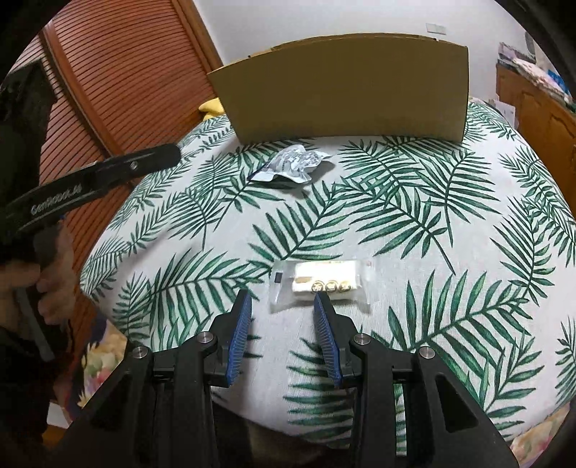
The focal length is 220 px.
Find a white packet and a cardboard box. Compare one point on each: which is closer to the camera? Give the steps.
White packet: at (295, 280), depth ≈ 13.5 cm
Cardboard box: at (349, 83), depth ≈ 18.5 cm
Depths: 13.5 < 18.5
Closer to the camera: white packet
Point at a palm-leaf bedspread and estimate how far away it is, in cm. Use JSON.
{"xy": [467, 229], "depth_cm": 12.6}
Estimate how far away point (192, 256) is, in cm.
19.2
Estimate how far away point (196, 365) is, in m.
0.064
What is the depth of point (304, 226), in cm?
17.6
